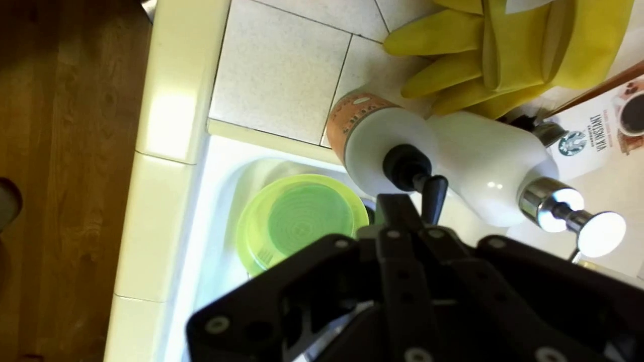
the round yellow-green container @ (252, 226) → the silver pump @ (567, 213) length - 383 mm
the sink @ (207, 210) → the black pump @ (407, 168) length - 245 mm
the spot at (573, 174) → the tiled counter @ (276, 76) length - 331 mm
the spot at (108, 283) → the spot at (85, 227) length - 234 mm
the spot at (178, 170) → the spot at (483, 28) length - 295 mm
the spot at (102, 157) → the spot at (184, 132) length - 1038 mm
deeper object, the sink @ (207, 210) vs the tiled counter @ (276, 76) - the sink
viewer distance to the black pump @ (407, 168) - 225 mm
